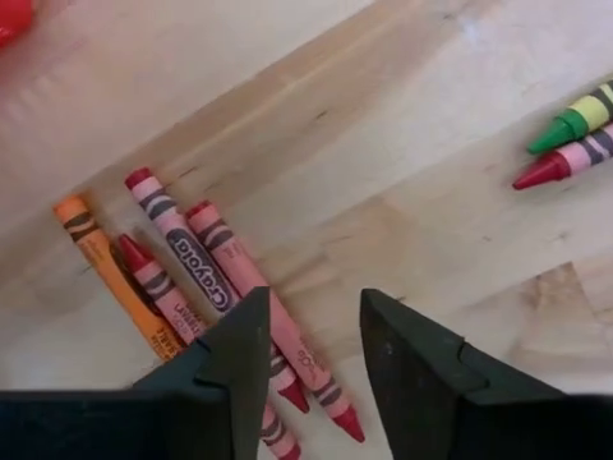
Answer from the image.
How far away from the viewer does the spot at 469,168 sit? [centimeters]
12cm
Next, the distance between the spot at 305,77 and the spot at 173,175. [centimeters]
5cm
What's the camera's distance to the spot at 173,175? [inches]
5in
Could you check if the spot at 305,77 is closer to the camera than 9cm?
no
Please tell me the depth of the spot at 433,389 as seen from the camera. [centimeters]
7cm
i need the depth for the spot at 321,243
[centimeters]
13cm
